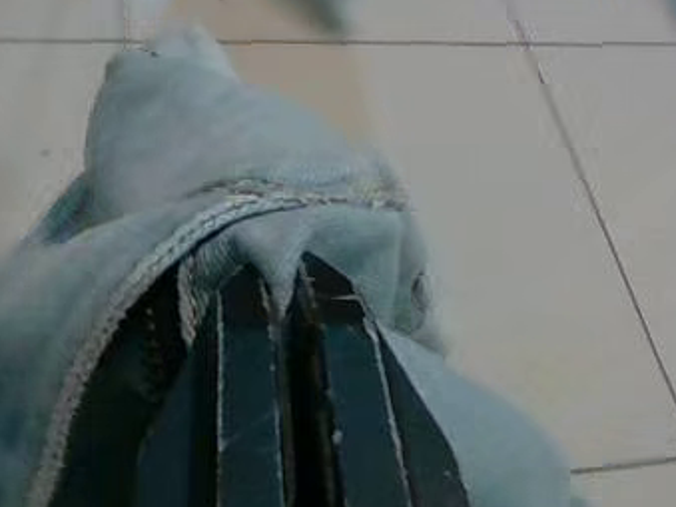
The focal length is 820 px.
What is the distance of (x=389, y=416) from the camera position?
79mm

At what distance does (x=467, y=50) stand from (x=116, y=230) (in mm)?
1055

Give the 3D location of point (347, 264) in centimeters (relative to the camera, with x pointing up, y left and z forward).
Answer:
(-0.2, -0.1, 13.5)

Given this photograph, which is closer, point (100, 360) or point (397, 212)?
point (100, 360)

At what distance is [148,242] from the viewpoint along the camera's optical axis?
0.359 feet

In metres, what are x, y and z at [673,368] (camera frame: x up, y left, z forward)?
(-0.125, -0.369, 0.976)

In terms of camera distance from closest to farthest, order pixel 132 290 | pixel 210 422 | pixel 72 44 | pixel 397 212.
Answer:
1. pixel 210 422
2. pixel 132 290
3. pixel 397 212
4. pixel 72 44

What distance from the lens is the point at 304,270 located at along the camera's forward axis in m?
0.100

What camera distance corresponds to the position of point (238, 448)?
0.233 ft

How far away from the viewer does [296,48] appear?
40.56 inches

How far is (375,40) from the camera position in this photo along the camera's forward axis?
3.532 feet

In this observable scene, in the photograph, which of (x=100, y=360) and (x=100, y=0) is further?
(x=100, y=0)

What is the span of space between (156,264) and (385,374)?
3.7 centimetres

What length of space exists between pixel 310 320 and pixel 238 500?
2.6cm

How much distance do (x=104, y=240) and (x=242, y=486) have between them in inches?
2.29

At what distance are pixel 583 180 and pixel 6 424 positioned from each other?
102.4 centimetres

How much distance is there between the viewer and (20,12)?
940 millimetres

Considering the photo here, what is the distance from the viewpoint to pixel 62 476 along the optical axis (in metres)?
0.098

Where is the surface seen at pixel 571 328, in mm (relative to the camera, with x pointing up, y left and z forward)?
(-81, -256, 960)

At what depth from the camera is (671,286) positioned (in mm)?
1024

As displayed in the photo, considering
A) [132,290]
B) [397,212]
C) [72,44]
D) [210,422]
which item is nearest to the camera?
[210,422]
